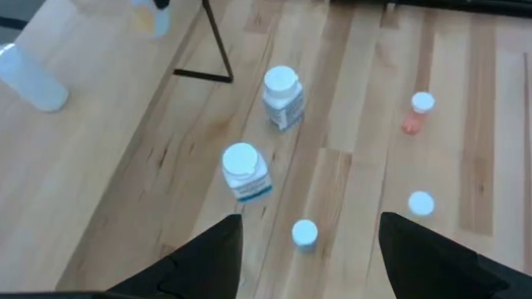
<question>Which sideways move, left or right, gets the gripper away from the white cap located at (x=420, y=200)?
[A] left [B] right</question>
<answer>[A]</answer>
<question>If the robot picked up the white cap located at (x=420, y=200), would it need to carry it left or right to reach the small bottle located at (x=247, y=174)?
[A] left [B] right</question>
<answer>[A]</answer>
